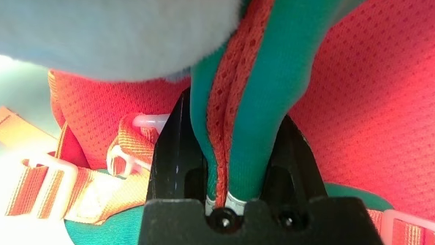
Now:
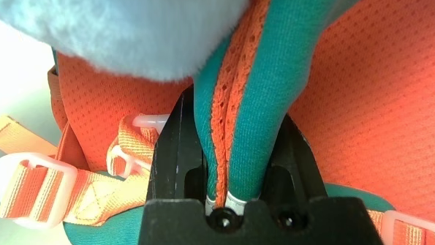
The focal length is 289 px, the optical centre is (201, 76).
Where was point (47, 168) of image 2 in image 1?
[47, 167]
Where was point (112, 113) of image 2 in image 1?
[113, 113]
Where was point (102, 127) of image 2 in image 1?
[103, 126]
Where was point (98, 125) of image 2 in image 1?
[99, 124]
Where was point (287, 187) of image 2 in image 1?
on the gripper
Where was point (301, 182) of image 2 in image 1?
on the gripper
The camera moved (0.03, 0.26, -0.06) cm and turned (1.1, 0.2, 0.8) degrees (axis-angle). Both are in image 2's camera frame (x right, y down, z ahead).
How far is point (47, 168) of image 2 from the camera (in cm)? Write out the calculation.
In image 1: (47, 167)
Lens distortion: small
Without the rotation = (47, 167) rotated by (-1.1, -0.2, -0.8) degrees = (46, 175)
Shift in y = 175 - 168 = 7 px, too small to triangulate
Depth ≈ 11.6 cm
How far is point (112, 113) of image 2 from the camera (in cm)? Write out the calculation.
In image 1: (113, 113)
Lens distortion: small
Without the rotation = (113, 113) rotated by (-1.1, -0.2, -0.8) degrees = (112, 120)
Shift in y = 120 - 113 = 7 px, too small to triangulate
Depth ≈ 12.9 cm
